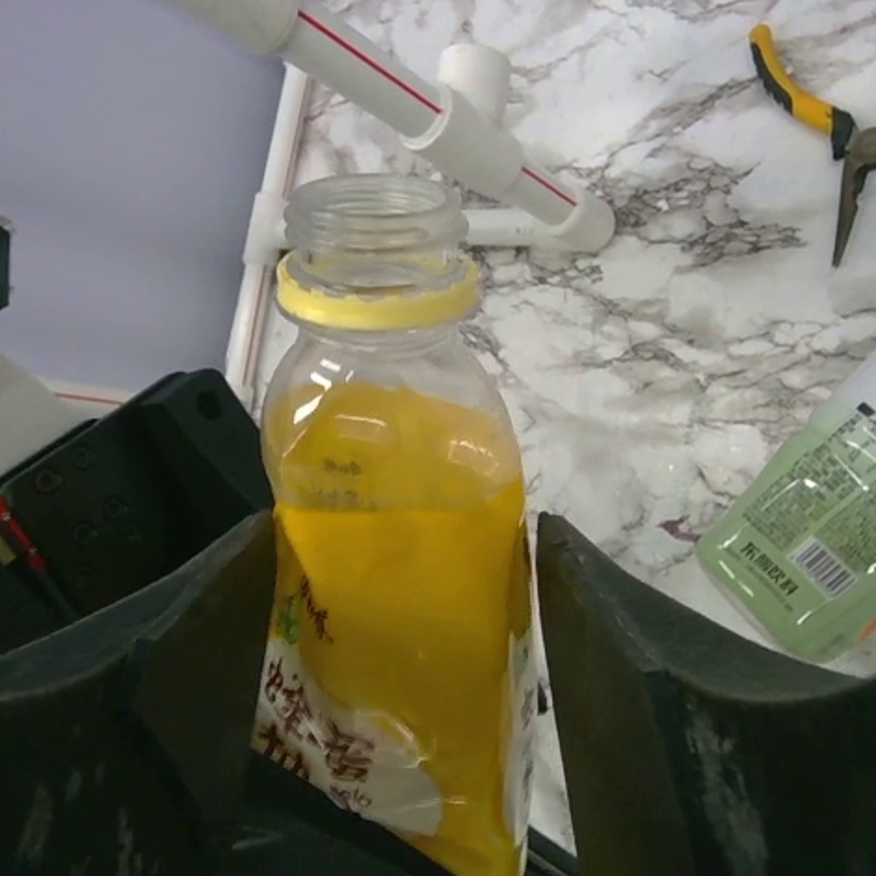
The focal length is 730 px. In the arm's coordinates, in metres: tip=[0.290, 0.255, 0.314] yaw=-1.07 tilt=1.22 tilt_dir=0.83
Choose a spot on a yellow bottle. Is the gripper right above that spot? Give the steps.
Yellow bottle: pixel (398, 692)
Where the gripper would land: (774, 565)
Offset right in the picture ≈ 0.009 m (measured in the arm's xy plane; from this camera angle, the point appears left of the landing spot)
Offset up in the picture ≈ -0.029 m
Picture right, in the arm's axes = (cos(yaw), sin(yaw)) = (cos(-1.07), sin(-1.07)) = (0.480, -0.877)
Picture up, in the arm's axes = (-sin(yaw), cos(yaw)) = (0.877, 0.480)
Move = offset right · picture right + offset up · picture up = 0.009 · (0.480, -0.877) + (-0.029) · (0.877, 0.480) = (-0.021, -0.022) m
Goal = tip + move = (0.290, 0.255) + (-0.021, -0.022) = (0.269, 0.233) m
Length of the move = √((-0.021)² + (-0.022)²) = 0.030 m
Lined up (within 0.02 m)? 0.030 ≥ 0.02, so no
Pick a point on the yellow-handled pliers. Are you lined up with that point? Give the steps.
Yellow-handled pliers: pixel (865, 149)
Where the gripper would land: (774, 565)
Offset right in the picture ≈ 0.049 m
Offset up in the picture ≈ 0.207 m
Picture right, in the arm's axes = (cos(yaw), sin(yaw)) = (cos(-1.07), sin(-1.07)) = (0.480, -0.877)
Picture up, in the arm's axes = (-sin(yaw), cos(yaw)) = (0.877, 0.480)
Move = offset right · picture right + offset up · picture up = 0.049 · (0.480, -0.877) + 0.207 · (0.877, 0.480) = (0.205, 0.056) m
Goal = tip + move = (0.290, 0.255) + (0.205, 0.056) = (0.495, 0.311) m
Length of the move = √(0.205² + 0.056²) = 0.213 m
Lined up (within 0.02 m)? 0.213 ≥ 0.02, so no
